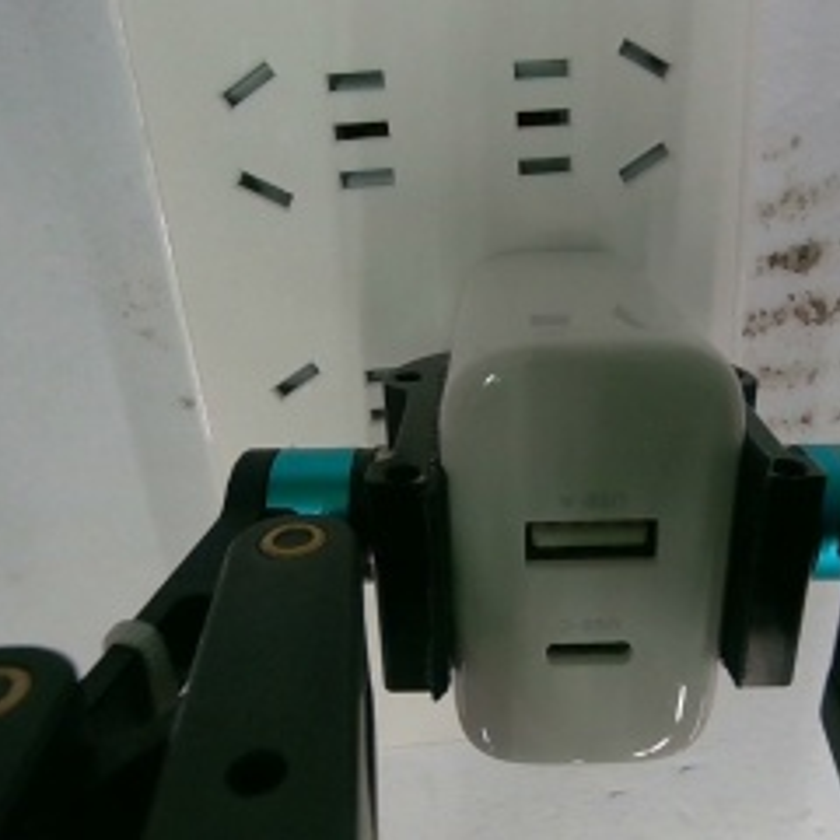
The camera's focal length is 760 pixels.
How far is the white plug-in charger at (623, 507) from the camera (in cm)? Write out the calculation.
Actual size ≈ 3.0 cm
Edges: (453, 507), (729, 507)
Size in pixels = 729 - 453 = 276 px
Depth = focal length × actual size / size in pixels = 760 × 3.0 / 276 = 8.3 cm
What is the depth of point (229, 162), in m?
0.10
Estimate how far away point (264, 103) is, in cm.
10.2
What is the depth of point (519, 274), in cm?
10.6
